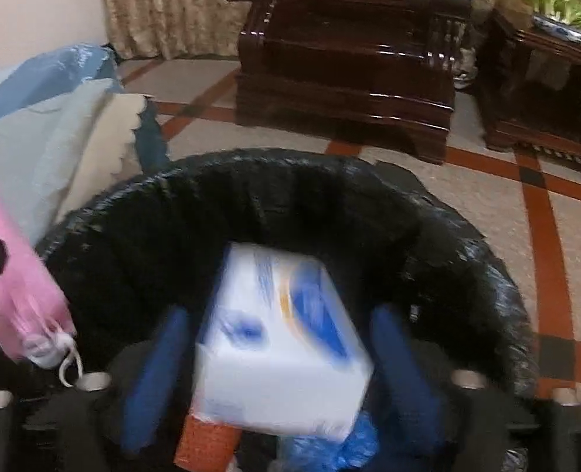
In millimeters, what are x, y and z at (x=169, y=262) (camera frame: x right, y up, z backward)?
(-107, -24, -306)

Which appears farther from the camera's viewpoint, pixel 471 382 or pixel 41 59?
pixel 41 59

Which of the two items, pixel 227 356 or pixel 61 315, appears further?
pixel 61 315

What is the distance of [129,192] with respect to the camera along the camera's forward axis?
0.863ft

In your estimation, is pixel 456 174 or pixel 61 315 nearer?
pixel 61 315

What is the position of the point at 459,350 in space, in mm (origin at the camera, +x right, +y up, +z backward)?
(109, -75, -206)

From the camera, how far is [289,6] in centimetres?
121.3

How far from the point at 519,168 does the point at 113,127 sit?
4.309ft

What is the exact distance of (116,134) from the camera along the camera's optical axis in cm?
44.4

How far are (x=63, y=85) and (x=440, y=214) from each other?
3.078 ft

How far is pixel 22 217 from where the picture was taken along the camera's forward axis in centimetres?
26.0

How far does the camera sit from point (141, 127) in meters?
0.512

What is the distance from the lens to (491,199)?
3.359 feet

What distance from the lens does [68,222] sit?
240mm

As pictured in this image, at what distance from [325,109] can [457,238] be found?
3.499 ft

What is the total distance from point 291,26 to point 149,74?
1.133 meters

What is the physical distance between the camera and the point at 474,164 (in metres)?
1.157
